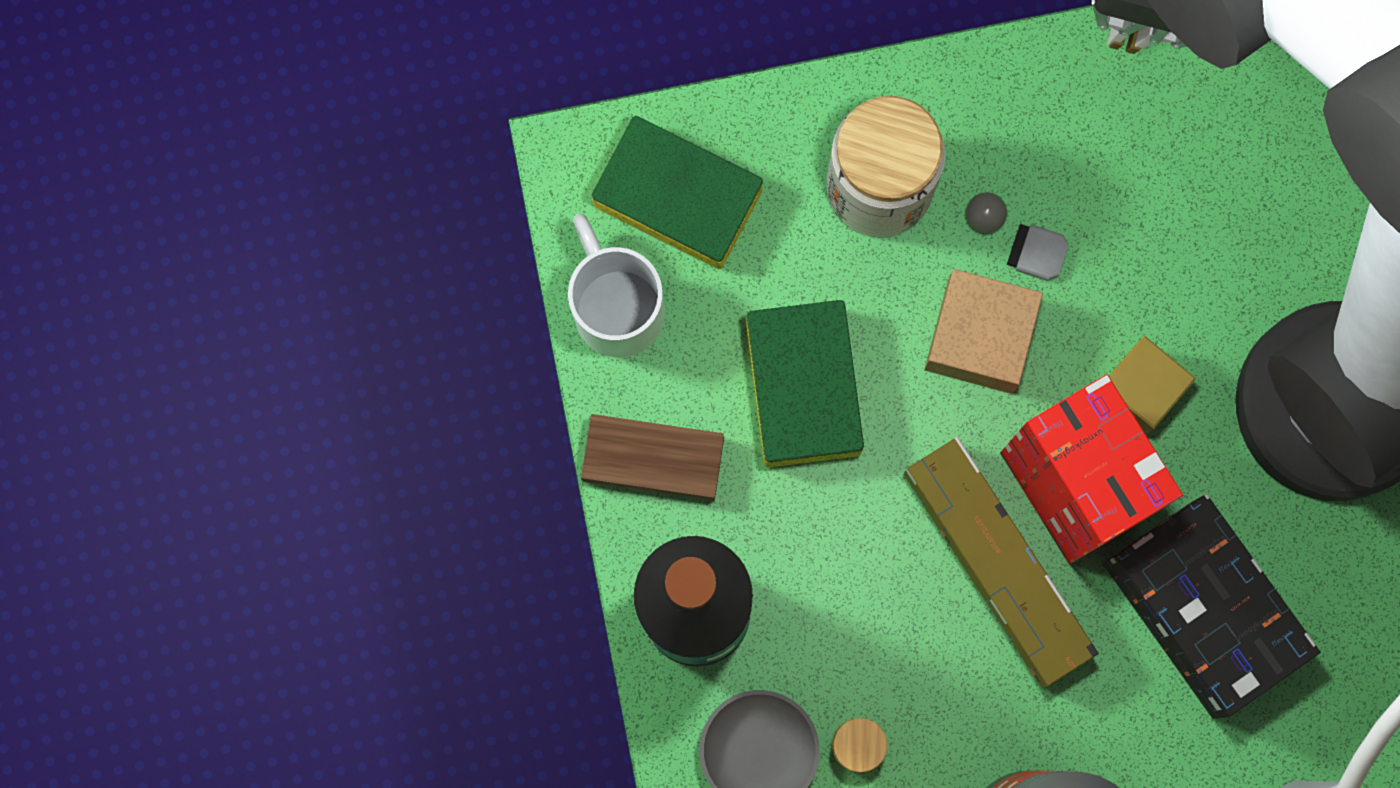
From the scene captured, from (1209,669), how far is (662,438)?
1.346ft

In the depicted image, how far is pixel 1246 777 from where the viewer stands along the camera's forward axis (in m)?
1.75

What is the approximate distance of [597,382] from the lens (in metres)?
1.79

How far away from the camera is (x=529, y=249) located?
8.754 feet

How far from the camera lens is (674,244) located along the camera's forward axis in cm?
179.4

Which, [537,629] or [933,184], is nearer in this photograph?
[933,184]

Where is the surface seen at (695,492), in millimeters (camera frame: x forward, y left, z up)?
(1754, 3, -69)

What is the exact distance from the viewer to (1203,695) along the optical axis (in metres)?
1.73

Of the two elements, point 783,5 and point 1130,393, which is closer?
point 1130,393

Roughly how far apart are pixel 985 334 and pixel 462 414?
1.00 meters

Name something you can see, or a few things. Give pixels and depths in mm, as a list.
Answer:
- plug (1038, 252): 1793 mm

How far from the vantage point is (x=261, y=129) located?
269.1 cm

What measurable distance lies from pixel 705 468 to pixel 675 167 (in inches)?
8.56

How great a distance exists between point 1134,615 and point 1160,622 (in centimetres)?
5.8

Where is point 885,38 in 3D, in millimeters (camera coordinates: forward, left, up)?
(2698, -201, 385)

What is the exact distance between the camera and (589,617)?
260.9 cm

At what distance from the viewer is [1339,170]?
71.26 inches
